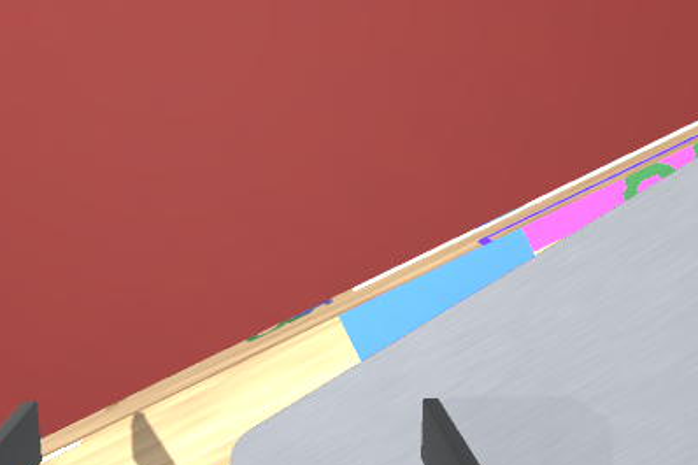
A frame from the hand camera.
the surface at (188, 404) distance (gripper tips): 0.055 m.
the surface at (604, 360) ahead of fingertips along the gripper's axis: 0.050 m.
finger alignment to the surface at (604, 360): 0.108 m right and 0.000 m up.
